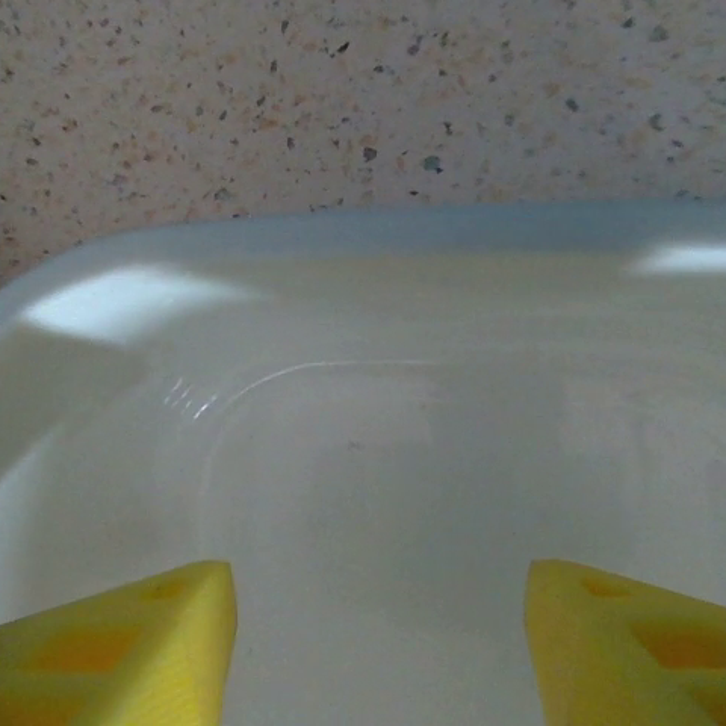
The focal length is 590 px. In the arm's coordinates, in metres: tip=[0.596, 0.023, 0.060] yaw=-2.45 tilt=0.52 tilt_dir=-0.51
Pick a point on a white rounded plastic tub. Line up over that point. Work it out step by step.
White rounded plastic tub: at (372, 409)
Where the gripper would land: (411, 532)
Gap right in the picture: about -0.008 m
Gap up in the picture: about 0.027 m
Picture right, in the arm's axes = (cos(yaw), sin(yaw)) = (cos(-2.45), sin(-2.45)) = (-0.770, -0.638)
Picture up, in the arm's axes = (-sin(yaw), cos(yaw)) = (0.638, -0.770)
Move = gap right * picture right + gap up * picture up = -0.008 * (-0.770, -0.638) + 0.027 * (0.638, -0.770) = (0.023, -0.016) m
Goal = tip + move = (0.596, 0.023) + (0.023, -0.016) = (0.619, 0.007) m
Length of the move = sqrt(0.023^2 + (-0.016)^2) = 0.028 m
Lined up before the move (within 0.02 m)? 0.028 >= 0.02, so no
